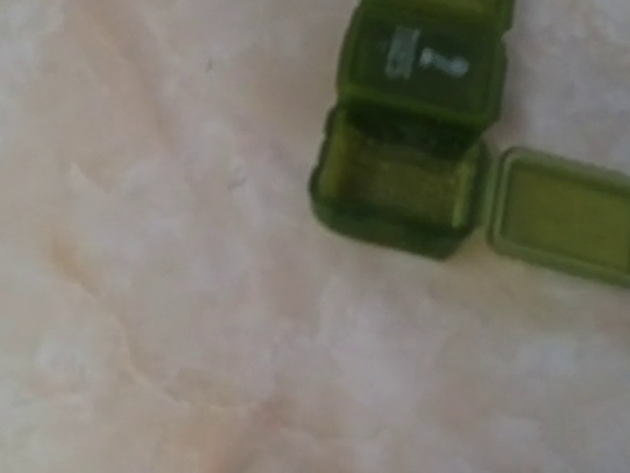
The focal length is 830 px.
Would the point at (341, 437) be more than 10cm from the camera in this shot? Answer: yep
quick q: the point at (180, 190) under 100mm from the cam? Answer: nope
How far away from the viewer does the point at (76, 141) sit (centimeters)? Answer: From the viewpoint of this photo, the point at (76, 141) is 21.4cm away.
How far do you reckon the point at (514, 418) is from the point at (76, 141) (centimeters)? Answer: The distance of the point at (514, 418) from the point at (76, 141) is about 13.2cm.
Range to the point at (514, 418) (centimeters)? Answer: From the viewpoint of this photo, the point at (514, 418) is 19.7cm away.
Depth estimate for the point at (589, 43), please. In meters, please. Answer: Relative to the camera, the point at (589, 43) sits at a depth of 0.242m.
